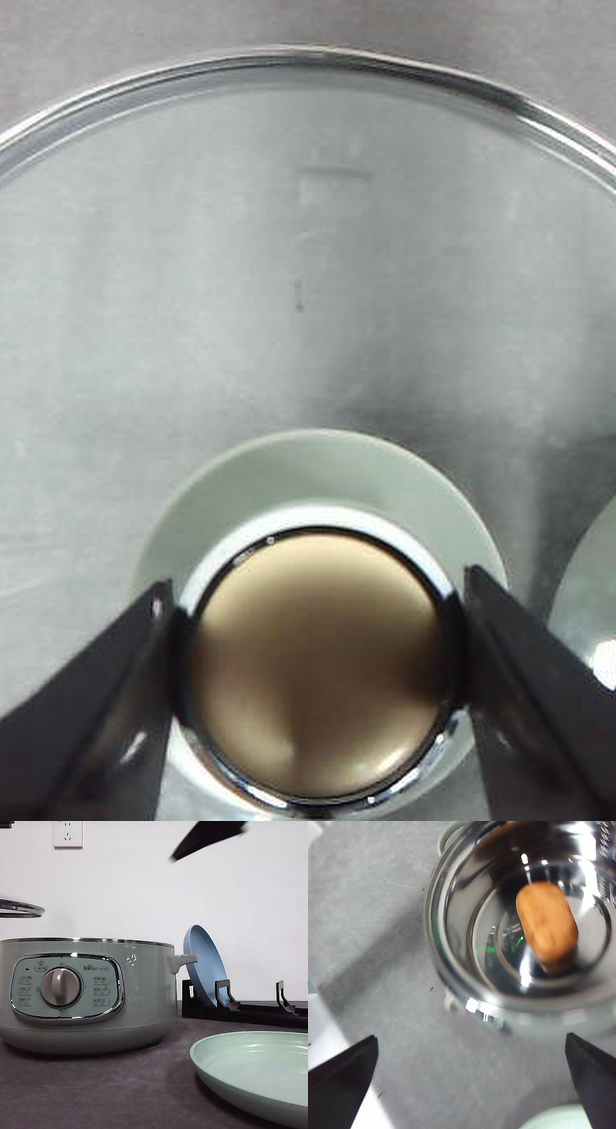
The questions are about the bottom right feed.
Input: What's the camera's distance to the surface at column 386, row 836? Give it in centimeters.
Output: Approx. 57.1 cm.
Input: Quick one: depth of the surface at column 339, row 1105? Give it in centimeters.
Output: Approx. 9.5 cm.
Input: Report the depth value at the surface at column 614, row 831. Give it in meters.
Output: Approx. 0.276 m.
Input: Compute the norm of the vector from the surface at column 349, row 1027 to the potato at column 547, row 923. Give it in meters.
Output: Approx. 0.338 m.
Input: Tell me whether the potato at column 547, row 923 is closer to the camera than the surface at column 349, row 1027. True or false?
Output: True.
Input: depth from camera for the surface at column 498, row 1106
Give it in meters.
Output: Approx. 0.343 m.
